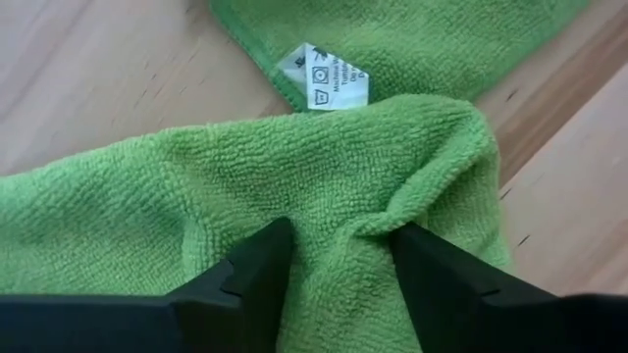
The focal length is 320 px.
Which object has the greater depth, pixel x=254, y=331 or pixel x=366, y=311? Answer: pixel x=366, y=311
From this vantage point, how far off is pixel x=479, y=114? Answer: approx. 9.8 cm
depth from camera for pixel x=27, y=60 Answer: approx. 10.6 cm
How far away does pixel x=367, y=144 sit from the point where this was shot? Answer: approx. 9.8 cm
In this picture, how far from the camera is pixel x=196, y=146? Answer: approx. 9.6 cm
How far does the camera sit from pixel x=70, y=46? Answer: approx. 10.6 cm
